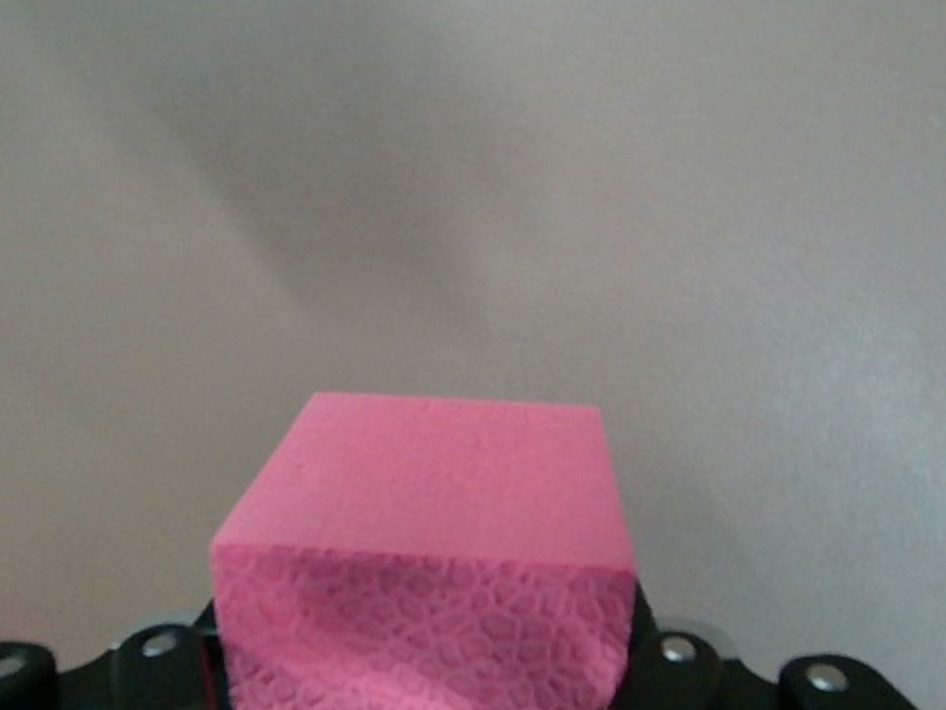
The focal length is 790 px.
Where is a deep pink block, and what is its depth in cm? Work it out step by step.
Position in the image: (425, 564)
Endpoints: (215, 586), (633, 586)
Size in the image = 633 - 215 = 418 px
True size ~ 6.0 cm
Depth = focal length * true size / size in the image = 790 * 6.0 / 418 = 11.3 cm
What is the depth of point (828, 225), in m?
0.274
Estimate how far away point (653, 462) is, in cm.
30.1
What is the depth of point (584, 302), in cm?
29.2
